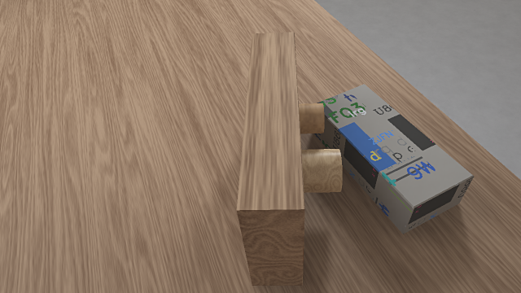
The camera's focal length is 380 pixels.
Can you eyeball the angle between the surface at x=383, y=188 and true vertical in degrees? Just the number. 0
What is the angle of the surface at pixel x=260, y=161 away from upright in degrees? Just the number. 90
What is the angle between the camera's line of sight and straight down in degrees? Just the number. 43
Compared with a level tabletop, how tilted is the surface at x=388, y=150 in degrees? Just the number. 0
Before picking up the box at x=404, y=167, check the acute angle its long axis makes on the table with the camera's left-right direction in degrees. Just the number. 63
